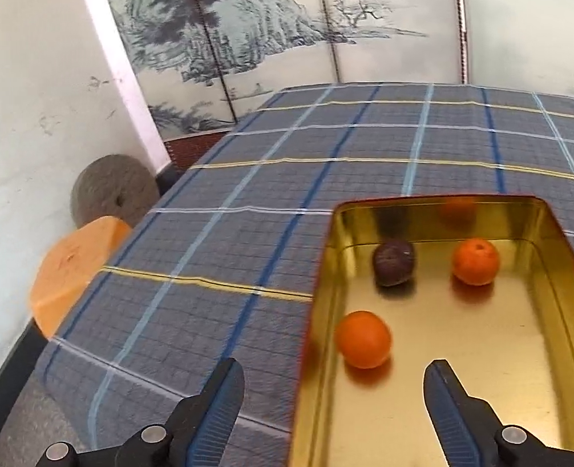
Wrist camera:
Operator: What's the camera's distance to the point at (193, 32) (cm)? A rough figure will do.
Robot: Relative to the camera, the point at (193, 32) sits at a depth of 127 centimeters.
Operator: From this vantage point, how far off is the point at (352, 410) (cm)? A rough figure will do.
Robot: The camera sees the point at (352, 410) at a depth of 20 centimeters.
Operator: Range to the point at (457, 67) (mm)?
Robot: The camera is separated from the point at (457, 67) by 848 millimeters.
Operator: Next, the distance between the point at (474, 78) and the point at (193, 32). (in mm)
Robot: The direct distance between the point at (474, 78) and the point at (193, 32) works out to 1098 millimeters.
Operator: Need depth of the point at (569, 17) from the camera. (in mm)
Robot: From where the picture was taken, the point at (569, 17) is about 569 millimeters away.
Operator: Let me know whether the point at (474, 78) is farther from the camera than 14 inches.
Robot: yes
